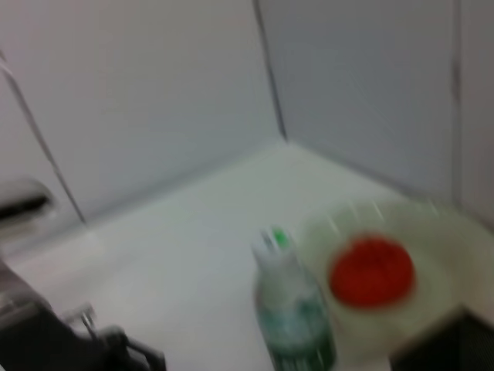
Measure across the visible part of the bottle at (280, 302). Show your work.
True span ≈ 5.5 cm
Edges: (256, 308), (321, 294)
Apparent span = √((321 − 256)² + (308 − 294)²) = 66 px
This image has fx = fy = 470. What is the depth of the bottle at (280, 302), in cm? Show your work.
Distance from the camera = focal length × true span / apparent span = 470 × 5.5 / 66 = 39.2 cm
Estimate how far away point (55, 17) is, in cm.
67.9
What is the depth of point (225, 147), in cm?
87.3
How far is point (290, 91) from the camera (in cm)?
83.0
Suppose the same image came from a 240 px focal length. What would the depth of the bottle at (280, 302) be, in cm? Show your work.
Distance from the camera = focal length × true span / apparent span = 240 × 5.5 / 66 = 20.0 cm
